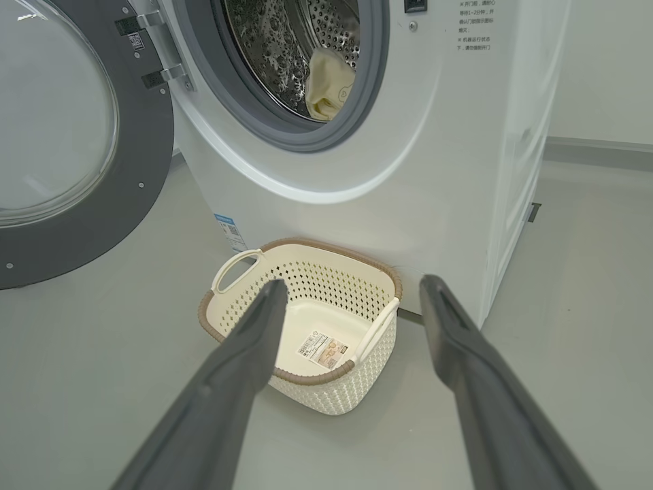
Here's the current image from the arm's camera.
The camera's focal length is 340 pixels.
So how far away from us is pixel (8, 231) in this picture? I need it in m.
Approximately 0.458 meters

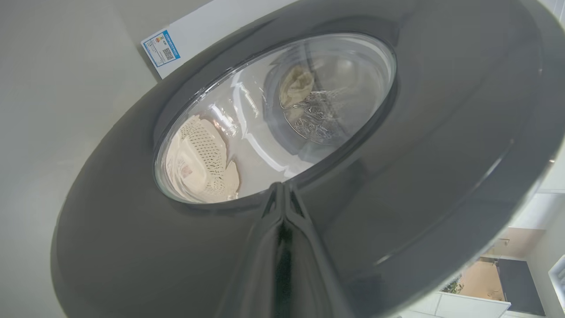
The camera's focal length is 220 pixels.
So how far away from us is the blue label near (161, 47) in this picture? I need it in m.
Approximately 0.594 meters

